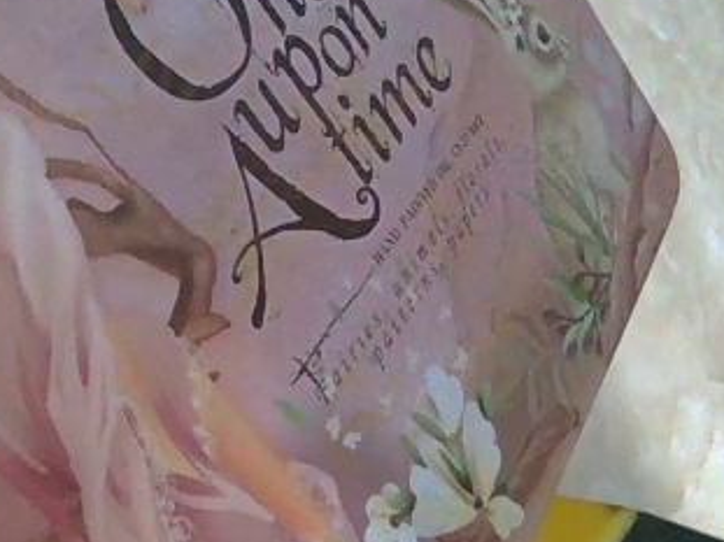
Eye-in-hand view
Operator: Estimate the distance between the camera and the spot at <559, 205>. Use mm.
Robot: Roughly 195 mm.
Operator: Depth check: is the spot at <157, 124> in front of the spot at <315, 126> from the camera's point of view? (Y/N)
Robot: Y
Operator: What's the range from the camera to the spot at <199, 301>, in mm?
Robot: I'd say 124 mm.
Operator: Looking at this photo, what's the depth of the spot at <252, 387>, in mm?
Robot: Close to 128 mm.
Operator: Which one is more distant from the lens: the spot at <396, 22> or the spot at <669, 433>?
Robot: The spot at <669, 433> is the farther one.
